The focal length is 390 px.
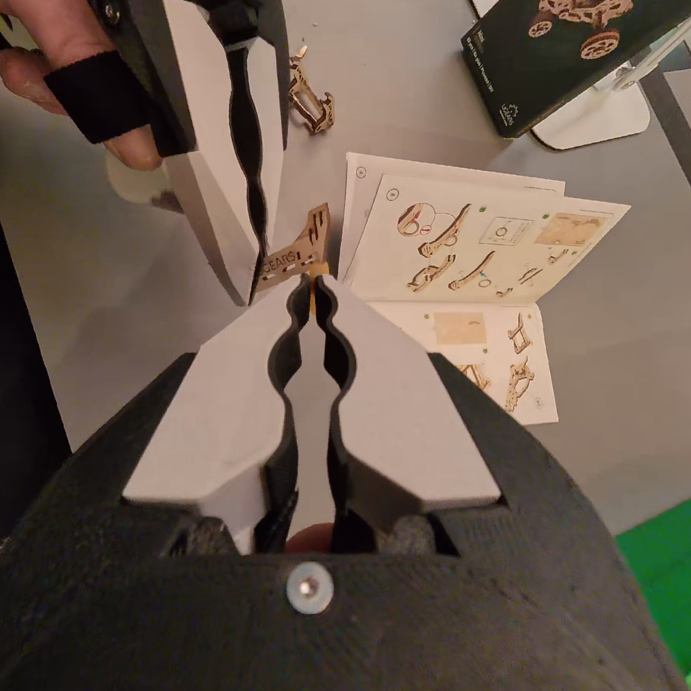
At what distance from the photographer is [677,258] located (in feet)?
1.260

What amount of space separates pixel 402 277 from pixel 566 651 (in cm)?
20.9

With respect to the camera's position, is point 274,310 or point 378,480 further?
point 274,310

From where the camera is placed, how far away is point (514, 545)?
63 mm

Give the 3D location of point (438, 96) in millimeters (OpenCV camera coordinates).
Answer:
(73, -201, 307)

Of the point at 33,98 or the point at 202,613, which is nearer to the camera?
the point at 202,613

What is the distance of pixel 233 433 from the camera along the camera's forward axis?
0.244ft

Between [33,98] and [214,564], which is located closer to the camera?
[214,564]

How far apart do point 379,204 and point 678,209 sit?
1.213ft

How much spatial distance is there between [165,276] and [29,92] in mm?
99

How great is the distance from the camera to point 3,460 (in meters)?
0.201

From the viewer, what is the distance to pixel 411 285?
0.251 m

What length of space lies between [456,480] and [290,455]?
3.1 cm

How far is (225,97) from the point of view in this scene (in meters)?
0.123

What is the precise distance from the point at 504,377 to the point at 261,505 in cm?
24.7

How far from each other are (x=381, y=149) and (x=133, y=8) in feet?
0.705

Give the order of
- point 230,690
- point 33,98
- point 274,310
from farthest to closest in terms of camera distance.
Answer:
point 33,98 → point 274,310 → point 230,690

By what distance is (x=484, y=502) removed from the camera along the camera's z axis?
0.223ft

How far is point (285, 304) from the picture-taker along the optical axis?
0.111 m

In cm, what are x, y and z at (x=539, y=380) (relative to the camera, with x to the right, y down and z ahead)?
(13.8, 2.3, 29.9)

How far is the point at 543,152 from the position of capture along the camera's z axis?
342 millimetres

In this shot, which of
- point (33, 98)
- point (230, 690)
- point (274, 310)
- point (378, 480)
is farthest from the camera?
point (33, 98)

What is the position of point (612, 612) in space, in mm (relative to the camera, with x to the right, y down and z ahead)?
(34, 34, 57)
